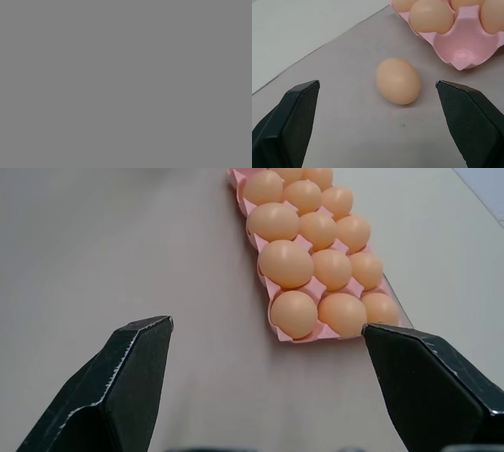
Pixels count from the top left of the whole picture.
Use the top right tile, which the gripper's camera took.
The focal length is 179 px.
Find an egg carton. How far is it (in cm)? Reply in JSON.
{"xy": [463, 45], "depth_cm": 17.2}
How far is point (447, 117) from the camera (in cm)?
9.2
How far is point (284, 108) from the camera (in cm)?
6.8
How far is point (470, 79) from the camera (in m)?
0.164
